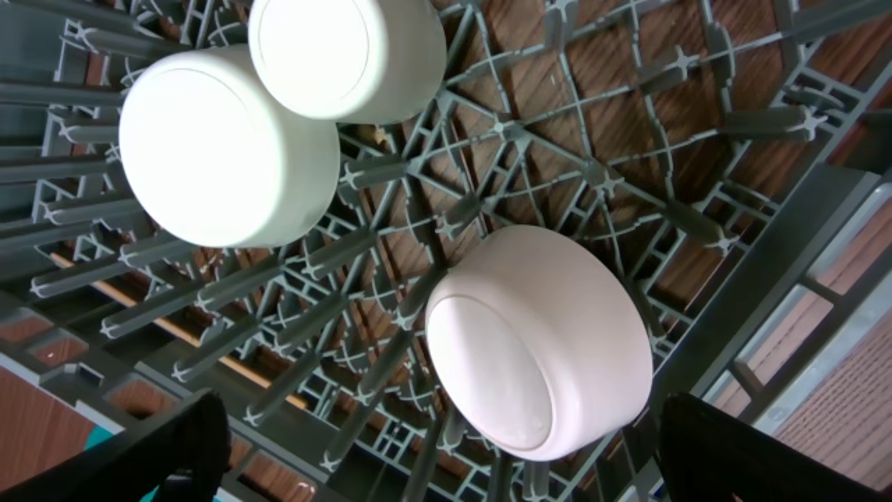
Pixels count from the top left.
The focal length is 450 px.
need to line the fingers up with the white bowl at (540,346), which way, left or right?
Right, no doubt.

The white bowl at (540,346) — how far ahead of the fingertips along the approach axis?
Looks like 7.9 cm.

